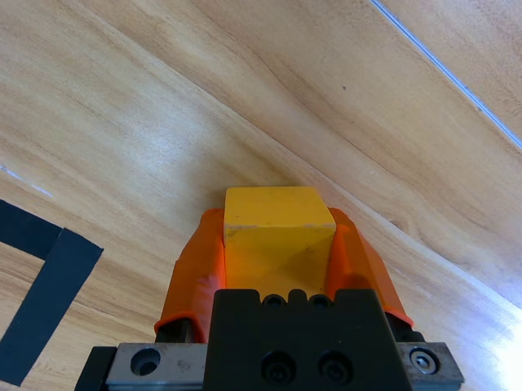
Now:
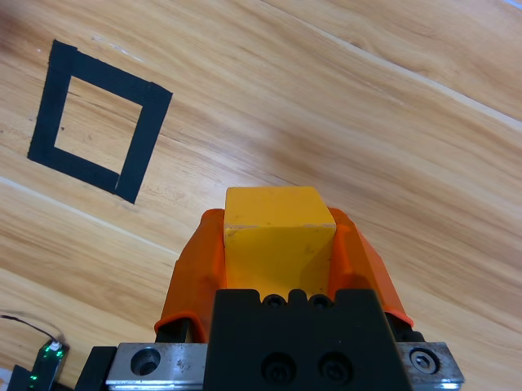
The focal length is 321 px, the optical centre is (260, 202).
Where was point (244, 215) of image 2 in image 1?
moved
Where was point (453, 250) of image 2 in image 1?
out of view
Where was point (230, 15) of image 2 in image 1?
[221, 152]
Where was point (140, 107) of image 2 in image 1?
[41, 261]
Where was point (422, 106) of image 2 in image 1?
[452, 301]
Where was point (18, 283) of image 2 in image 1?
out of view
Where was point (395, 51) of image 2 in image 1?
[442, 239]
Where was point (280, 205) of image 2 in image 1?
moved
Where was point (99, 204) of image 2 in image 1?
out of view
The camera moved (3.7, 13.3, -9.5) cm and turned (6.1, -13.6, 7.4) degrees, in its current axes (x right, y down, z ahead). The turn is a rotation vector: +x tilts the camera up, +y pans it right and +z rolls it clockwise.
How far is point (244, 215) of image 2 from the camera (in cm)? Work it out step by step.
Same point in image 1: it moved, so can't triangulate
Depth ≈ 12.8 cm
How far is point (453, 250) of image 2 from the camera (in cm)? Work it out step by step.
Same point in image 1: out of view, so can't triangulate
Depth ≈ 27.4 cm
